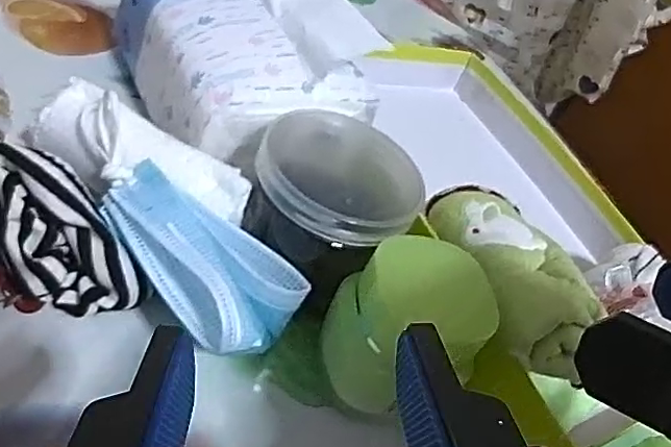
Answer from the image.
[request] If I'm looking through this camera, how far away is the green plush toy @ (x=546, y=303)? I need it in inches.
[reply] Depth: 8.9 inches.
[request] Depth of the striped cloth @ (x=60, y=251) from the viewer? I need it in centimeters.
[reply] The depth is 22.4 centimeters.
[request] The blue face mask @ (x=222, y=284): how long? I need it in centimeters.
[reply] It's about 8.4 centimeters long.
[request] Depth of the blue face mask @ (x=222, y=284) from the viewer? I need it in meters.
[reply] Maybe 0.210 meters.
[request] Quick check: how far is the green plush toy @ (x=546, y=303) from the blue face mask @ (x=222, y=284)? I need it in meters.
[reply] About 0.121 meters, straight-line.
